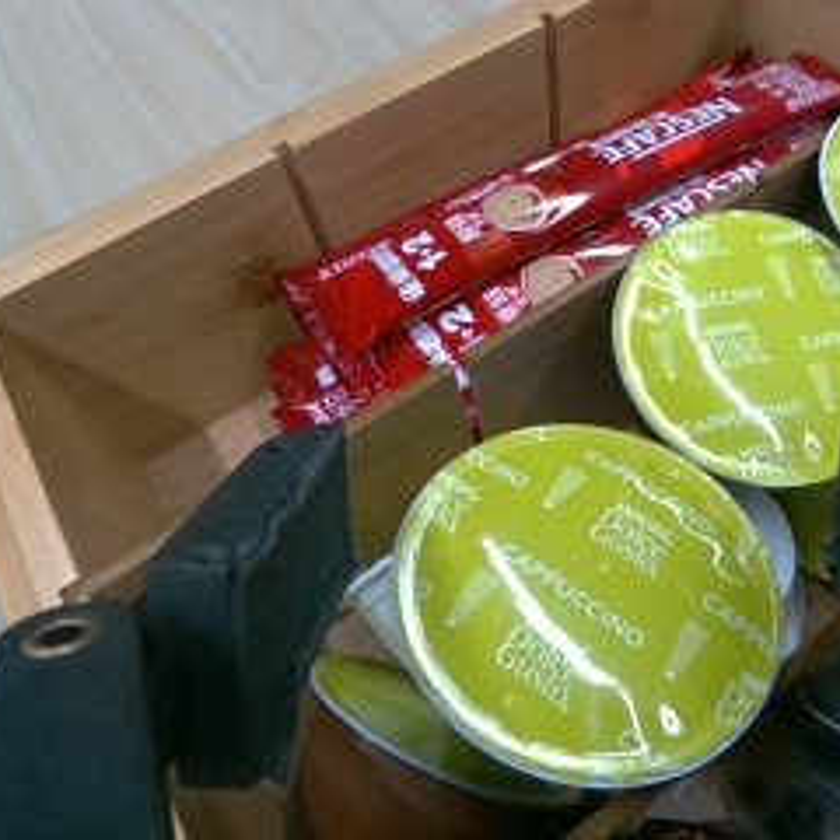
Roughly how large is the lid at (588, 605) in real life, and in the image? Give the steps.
True size: about 4.4 cm
Edges: (403, 636), (773, 575)
Size in the image = sqrt((773 - 403)^2 + (636 - 575)^2) = 375 px
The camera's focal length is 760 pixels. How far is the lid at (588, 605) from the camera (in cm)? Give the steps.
Depth = focal length * true size / size in the image = 760 * 4.4 / 375 = 8.9 cm
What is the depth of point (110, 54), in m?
0.31
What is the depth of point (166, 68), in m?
0.30
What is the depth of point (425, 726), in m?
0.12
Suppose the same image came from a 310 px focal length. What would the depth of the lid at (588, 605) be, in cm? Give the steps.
Depth = focal length * true size / size in the image = 310 * 4.4 / 375 = 3.6 cm
